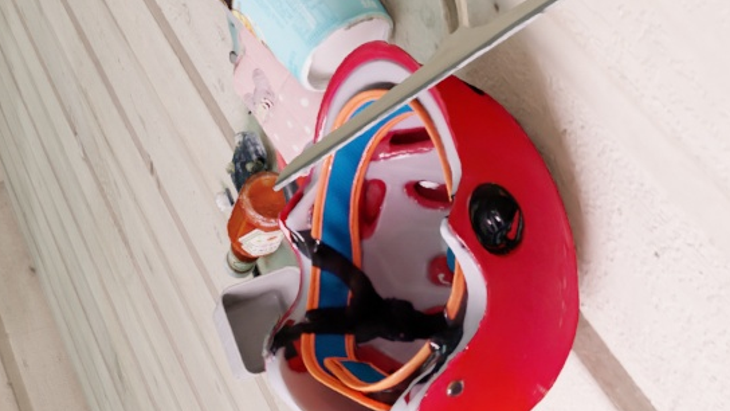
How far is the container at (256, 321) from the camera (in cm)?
125.3
